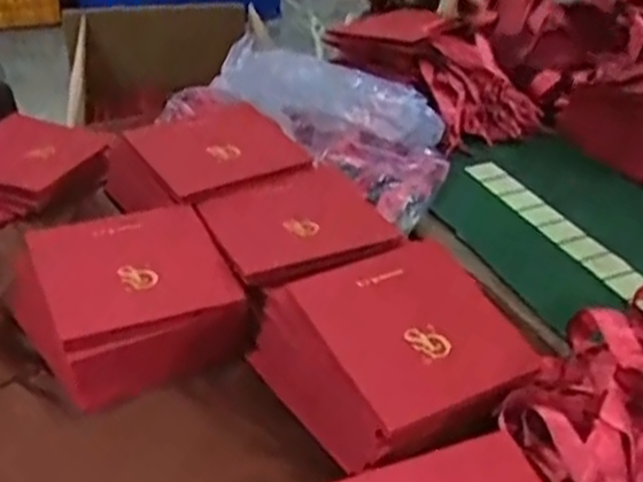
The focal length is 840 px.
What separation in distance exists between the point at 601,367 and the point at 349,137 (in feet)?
1.16

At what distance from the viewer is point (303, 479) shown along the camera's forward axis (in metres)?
0.56

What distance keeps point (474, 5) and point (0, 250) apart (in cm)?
65.0

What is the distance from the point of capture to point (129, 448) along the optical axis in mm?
587

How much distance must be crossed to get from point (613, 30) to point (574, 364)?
26.10 inches

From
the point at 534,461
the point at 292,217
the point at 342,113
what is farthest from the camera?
the point at 342,113

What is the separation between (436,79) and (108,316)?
1.577 ft

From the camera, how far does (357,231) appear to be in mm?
698

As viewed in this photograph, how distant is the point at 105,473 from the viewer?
0.57m

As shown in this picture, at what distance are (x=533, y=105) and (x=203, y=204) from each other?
1.475ft

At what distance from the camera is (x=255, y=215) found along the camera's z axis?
728mm

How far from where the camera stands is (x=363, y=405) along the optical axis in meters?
0.56

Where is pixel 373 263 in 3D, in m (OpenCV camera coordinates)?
(0.041, 0.018, 0.663)

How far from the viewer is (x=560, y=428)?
573 millimetres

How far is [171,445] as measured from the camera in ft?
1.93

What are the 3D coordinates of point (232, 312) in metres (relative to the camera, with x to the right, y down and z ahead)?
(-0.069, 0.056, 0.652)

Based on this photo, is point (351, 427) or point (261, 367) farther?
point (261, 367)

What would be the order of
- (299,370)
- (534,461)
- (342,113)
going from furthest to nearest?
(342,113), (299,370), (534,461)

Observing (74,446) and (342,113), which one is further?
(342,113)

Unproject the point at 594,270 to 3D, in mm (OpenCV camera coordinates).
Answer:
(252, 27, 781)

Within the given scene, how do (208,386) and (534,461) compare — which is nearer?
(534,461)

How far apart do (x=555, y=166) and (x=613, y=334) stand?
345 millimetres

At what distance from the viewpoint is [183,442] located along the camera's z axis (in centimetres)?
59.1
